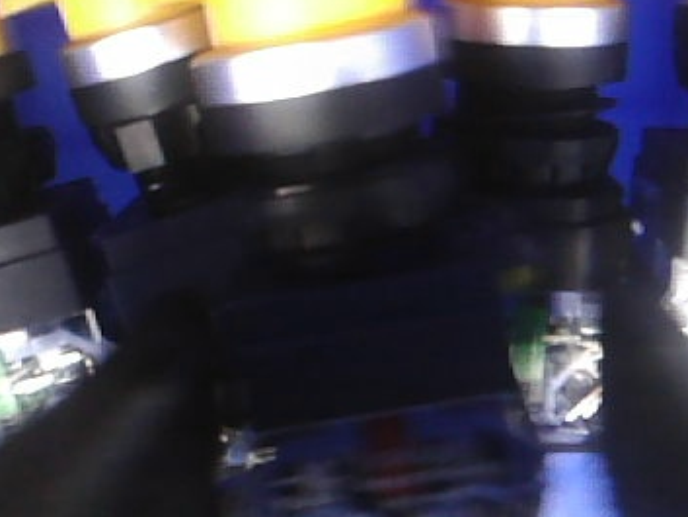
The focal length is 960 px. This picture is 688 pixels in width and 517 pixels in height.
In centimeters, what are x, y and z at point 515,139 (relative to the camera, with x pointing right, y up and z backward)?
(2.3, 1.6, -12.9)

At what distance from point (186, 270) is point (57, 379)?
0.076 ft

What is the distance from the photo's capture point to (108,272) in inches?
5.24

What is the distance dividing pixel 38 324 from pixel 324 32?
6.1cm

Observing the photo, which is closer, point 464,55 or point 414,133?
point 414,133

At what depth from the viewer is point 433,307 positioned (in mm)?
106

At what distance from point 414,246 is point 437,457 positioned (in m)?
0.023

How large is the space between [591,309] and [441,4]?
1.85 inches

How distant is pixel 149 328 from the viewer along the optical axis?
103 millimetres

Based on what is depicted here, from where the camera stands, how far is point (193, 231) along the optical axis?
0.131 m

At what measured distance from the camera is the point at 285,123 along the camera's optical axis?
0.328ft

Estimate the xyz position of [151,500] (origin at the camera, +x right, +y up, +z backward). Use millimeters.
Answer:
(-17, -21, -90)

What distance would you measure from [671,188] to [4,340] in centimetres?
9.4

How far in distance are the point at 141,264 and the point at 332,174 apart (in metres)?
0.039

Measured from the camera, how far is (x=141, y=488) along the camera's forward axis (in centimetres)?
8.7

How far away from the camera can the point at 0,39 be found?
0.129 meters

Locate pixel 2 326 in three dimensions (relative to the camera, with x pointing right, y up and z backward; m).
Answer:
(-0.045, -0.009, -0.133)

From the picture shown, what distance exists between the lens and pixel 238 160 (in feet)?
0.348

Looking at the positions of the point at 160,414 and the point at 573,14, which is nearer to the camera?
the point at 160,414

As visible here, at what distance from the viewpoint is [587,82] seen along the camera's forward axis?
125 mm
